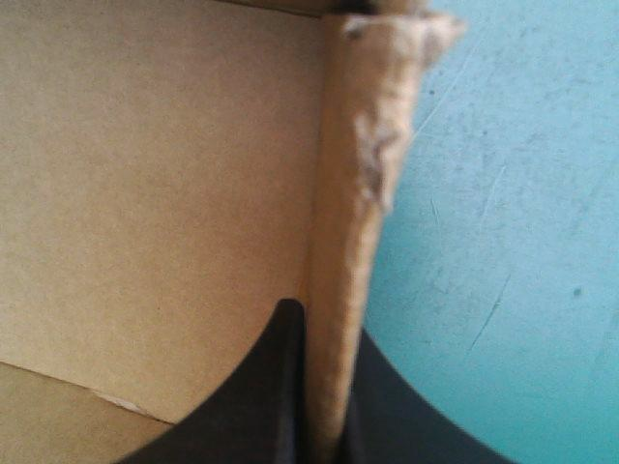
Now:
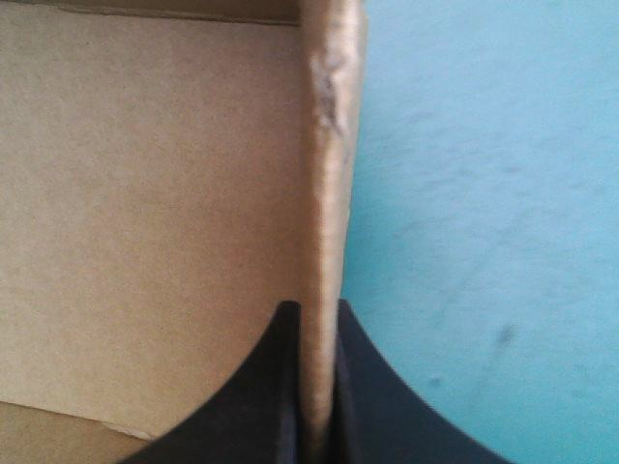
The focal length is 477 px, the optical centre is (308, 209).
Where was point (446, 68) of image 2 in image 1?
out of view
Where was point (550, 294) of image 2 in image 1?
out of view
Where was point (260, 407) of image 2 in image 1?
on the gripper
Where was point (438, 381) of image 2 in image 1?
[579, 292]
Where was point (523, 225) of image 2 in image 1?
out of view
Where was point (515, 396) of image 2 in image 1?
out of view
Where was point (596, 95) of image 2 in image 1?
out of view
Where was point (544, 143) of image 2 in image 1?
out of view
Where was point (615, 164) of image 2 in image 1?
out of view
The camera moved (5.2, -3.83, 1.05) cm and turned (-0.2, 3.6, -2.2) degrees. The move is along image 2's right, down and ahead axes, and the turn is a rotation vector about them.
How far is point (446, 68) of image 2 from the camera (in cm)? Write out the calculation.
In image 1: out of view, so can't triangulate
Depth ≈ 21.3 cm
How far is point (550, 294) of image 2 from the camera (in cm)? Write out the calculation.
In image 1: out of view, so can't triangulate
Depth ≈ 22.3 cm
